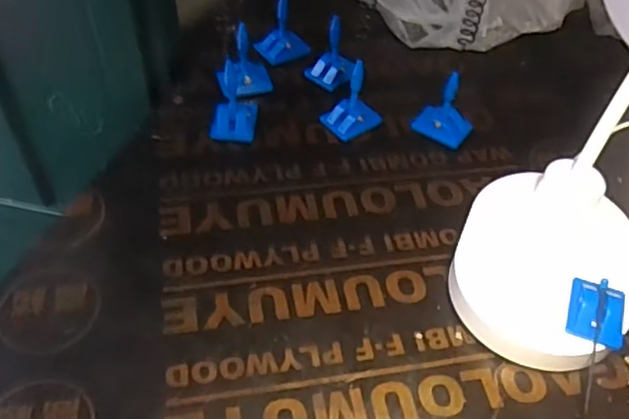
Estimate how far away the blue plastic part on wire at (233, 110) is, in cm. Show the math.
Edge pixels: (230, 61), (218, 141)
Physical size ≈ 6.5 cm
Apparent size = √((230 − 218)² + (141 − 61)²) = 81 px
Focal length ≈ 620 px
Depth = focal length × physical size / apparent size = 620 × 6.5 / 81 = 49.8 cm
